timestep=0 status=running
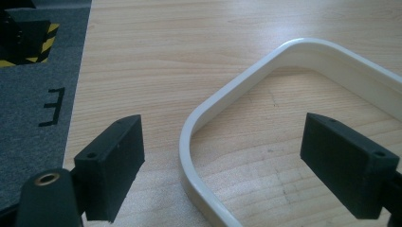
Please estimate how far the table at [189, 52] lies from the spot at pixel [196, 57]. 1.1 centimetres.
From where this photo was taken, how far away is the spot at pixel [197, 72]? 19.7 centimetres.
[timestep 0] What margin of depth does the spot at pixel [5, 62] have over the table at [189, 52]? 76.8 centimetres.
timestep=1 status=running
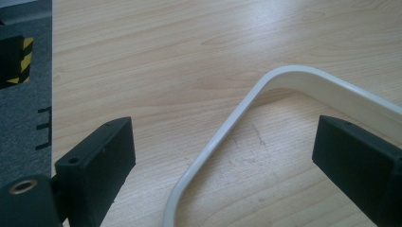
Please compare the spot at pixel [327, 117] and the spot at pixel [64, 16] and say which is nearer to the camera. The spot at pixel [327, 117].
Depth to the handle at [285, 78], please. 17.6 centimetres.
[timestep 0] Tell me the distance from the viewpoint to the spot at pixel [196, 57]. 20.8 centimetres.
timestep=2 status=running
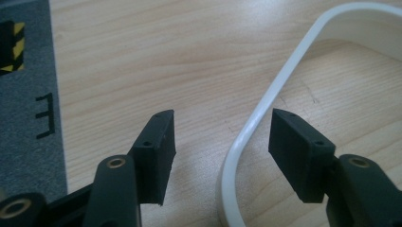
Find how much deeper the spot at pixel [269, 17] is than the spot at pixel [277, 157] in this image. 8.5 centimetres.
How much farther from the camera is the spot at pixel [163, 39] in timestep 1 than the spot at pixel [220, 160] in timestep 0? 8.3 centimetres.
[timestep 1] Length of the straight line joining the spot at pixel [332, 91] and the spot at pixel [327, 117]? 9.7 centimetres.
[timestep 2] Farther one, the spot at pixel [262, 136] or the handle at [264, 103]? The spot at pixel [262, 136].
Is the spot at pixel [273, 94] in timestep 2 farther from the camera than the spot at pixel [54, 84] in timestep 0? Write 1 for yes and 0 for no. 0
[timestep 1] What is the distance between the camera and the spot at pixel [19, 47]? 105.4 centimetres.
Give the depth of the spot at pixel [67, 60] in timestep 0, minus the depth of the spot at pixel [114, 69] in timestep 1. 79.3 centimetres.
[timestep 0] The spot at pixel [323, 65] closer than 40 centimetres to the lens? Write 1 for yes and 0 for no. 1
